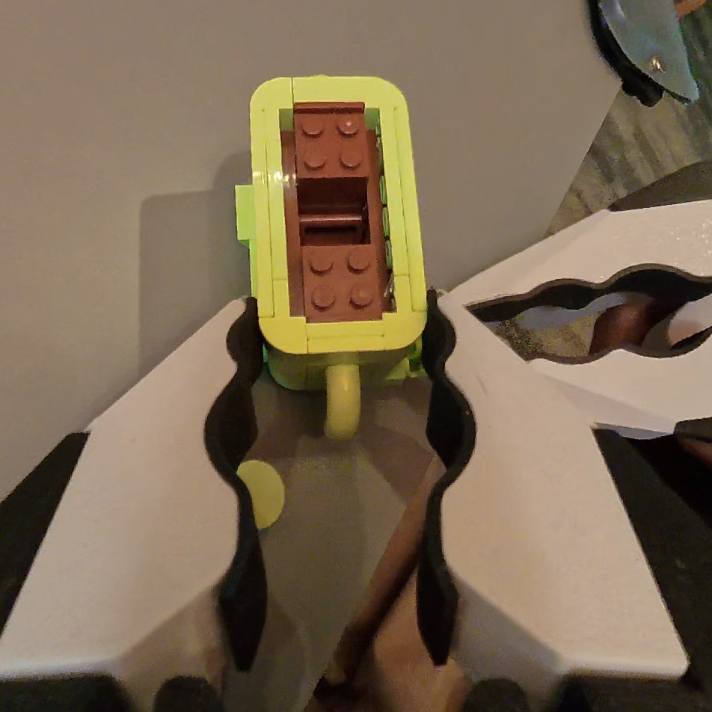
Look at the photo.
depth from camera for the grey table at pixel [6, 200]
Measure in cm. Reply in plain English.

In this image, the depth of the grey table at pixel [6, 200] is roughly 12.9 centimetres.

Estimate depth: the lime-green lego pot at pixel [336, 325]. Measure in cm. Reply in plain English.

In camera coordinates, the lime-green lego pot at pixel [336, 325] has a depth of 12.4 centimetres.

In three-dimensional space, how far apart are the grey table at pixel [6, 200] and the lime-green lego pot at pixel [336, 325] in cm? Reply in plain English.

Between the grey table at pixel [6, 200] and the lime-green lego pot at pixel [336, 325], the distance is 7.6 centimetres.

